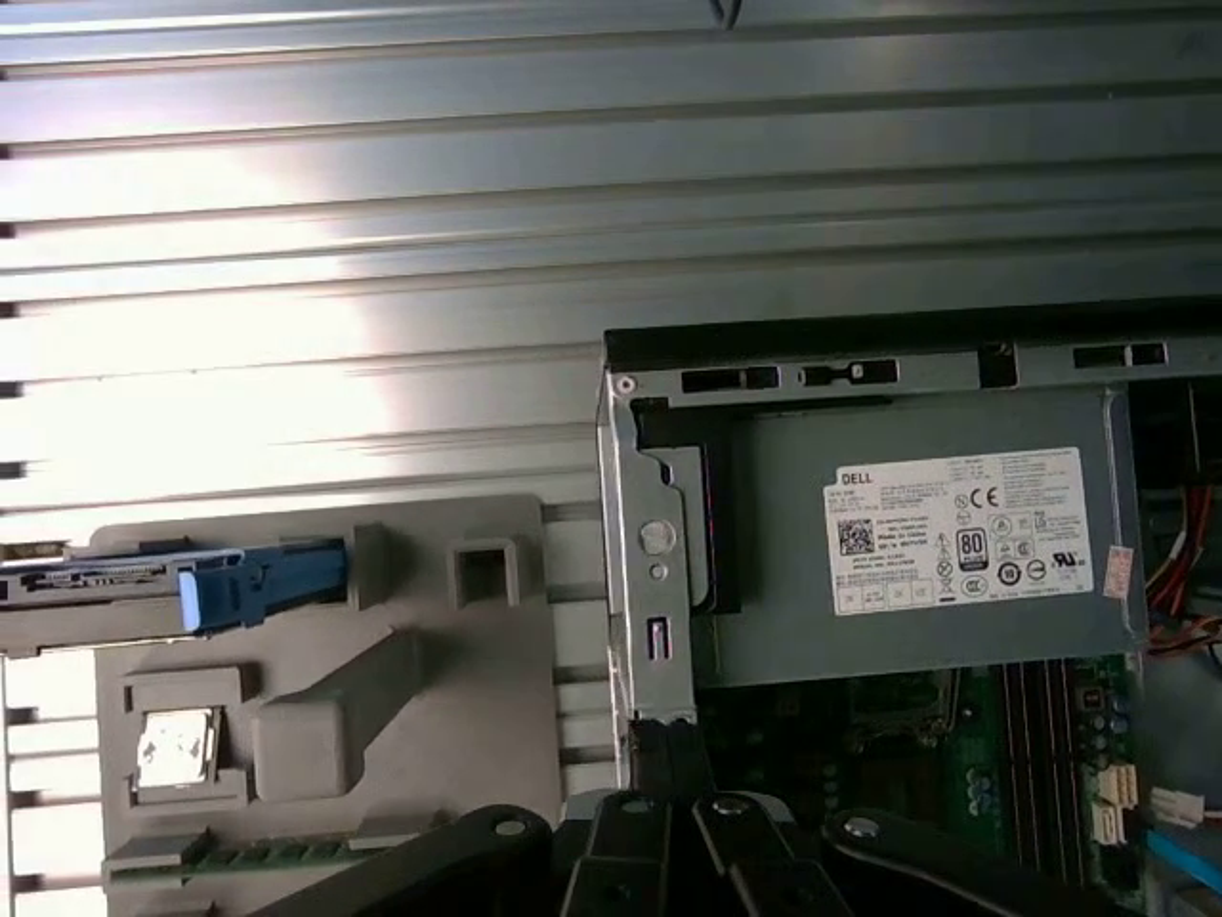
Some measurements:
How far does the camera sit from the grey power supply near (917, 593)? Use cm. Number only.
21.7

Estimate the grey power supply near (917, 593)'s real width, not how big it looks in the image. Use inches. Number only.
3.0

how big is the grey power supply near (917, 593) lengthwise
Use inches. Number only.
4.7

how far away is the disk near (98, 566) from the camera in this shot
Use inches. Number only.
8.7

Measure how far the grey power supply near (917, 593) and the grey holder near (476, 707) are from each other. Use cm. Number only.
22.5

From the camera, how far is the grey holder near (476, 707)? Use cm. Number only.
36.2

